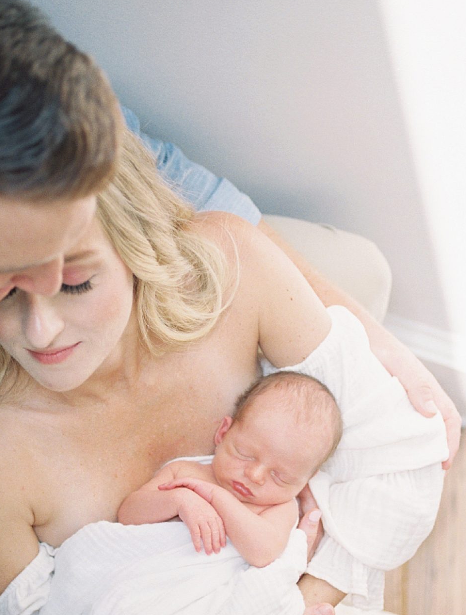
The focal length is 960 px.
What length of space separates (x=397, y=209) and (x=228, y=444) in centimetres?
42

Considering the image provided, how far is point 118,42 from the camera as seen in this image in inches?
42.4

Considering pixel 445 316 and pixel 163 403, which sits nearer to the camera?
pixel 163 403

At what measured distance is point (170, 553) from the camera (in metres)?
1.04

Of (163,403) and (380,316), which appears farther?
(380,316)

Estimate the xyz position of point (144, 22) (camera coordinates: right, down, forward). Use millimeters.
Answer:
(-94, -300, 1066)

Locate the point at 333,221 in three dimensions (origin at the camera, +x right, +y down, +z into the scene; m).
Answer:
(0.13, -0.11, 1.32)

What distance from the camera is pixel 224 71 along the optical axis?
1.12 meters

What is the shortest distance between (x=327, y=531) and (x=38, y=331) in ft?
1.50

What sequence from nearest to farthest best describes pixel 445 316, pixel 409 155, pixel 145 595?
pixel 145 595 → pixel 409 155 → pixel 445 316

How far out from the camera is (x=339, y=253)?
129 centimetres

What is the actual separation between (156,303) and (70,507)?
0.25 meters

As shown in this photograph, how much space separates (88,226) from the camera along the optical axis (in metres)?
0.86

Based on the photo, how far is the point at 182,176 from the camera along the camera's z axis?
113 cm

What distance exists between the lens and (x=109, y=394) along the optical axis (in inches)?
43.7

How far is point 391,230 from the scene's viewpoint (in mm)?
1340

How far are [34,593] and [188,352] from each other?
33 centimetres

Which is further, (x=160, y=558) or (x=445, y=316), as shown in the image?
(x=445, y=316)

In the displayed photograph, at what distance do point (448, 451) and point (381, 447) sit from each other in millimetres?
113

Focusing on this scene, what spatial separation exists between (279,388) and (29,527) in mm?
325

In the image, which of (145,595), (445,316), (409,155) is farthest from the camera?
(445,316)

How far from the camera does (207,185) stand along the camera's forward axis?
1.15 metres

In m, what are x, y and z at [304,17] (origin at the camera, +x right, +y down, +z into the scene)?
(0.08, -0.31, 1.09)
